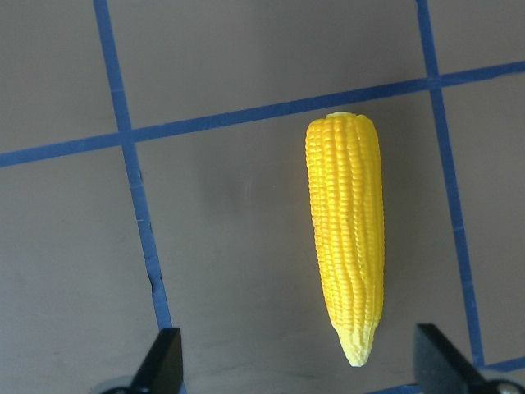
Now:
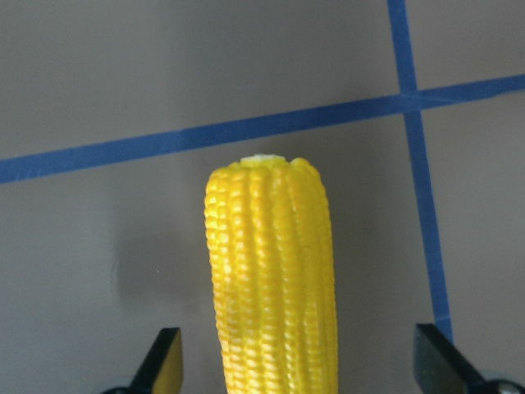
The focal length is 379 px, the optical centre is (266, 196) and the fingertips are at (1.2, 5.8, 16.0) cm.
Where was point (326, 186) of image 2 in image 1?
[377, 131]
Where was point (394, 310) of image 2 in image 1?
[424, 221]
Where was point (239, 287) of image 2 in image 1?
[327, 183]
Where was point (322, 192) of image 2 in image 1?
[375, 133]
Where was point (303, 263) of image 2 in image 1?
[363, 169]
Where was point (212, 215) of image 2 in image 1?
[312, 145]
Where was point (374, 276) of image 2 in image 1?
[410, 197]
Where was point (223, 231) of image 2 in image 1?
[318, 152]
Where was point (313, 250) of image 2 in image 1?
[370, 163]
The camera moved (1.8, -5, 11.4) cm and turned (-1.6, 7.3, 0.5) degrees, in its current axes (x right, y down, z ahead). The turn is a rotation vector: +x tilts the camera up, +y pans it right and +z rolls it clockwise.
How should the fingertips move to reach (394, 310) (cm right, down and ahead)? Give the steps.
In image 1: (424, 221)
Lens distortion: small
Without the rotation = (424, 221) rotated by (1.6, -7.3, -0.5) degrees = (370, 208)
Shift in y = 208 - 310 = -102 px
Pixels from centre = 208 - 196 = 12 px
Depth = (focal length * move down - pixels from centre * move ahead) / shift = (379 * (-5) - 12 * 11.4) / (-102) = (-1895 - 136.8) / (-102) = -2031.8 / (-102) = 19.9 cm
Right of the camera = (x - centre x) * depth / focal length = (394 - 266) * 19.9 / 379 = 6.7 cm
Down from the camera = (y - centre y) * depth / focal length = (310 - 196) * 19.9 / 379 = 6.0 cm
Offset = (right, down, depth) - fingertips = (6.7, 6.0, 19.9) - (1.2, 5.8, 16.0) = (5.5, 0.2, 3.9) cm
Between the fingers? no
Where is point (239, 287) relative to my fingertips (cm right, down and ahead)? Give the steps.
In image 1: (327, 183)
Lens distortion: small
Without the rotation = (327, 183) rotated by (1.6, -7.3, -0.5) degrees = (278, 172)
Shift in y = 172 - 287 = -115 px
Pixels from centre = 172 - 196 = -24 px
Depth = (focal length * move down - pixels from centre * move ahead) / shift = (379 * (-5) - (-24) * 11.4) / (-115) = (-1895 - (-273.6)) / (-115) = -1621.4 / (-115) = 14.1 cm
Right of the camera = (x - centre x) * depth / focal length = (239 - 266) * 14.1 / 379 = -1.0 cm
Down from the camera = (y - centre y) * depth / focal length = (287 - 196) * 14.1 / 379 = 3.4 cm
Offset = (right, down, depth) - fingertips = (-1.0, 3.4, 14.1) - (1.2, 5.8, 16.0) = (-2.2, -2.4, -1.9) cm
Between the fingers? no
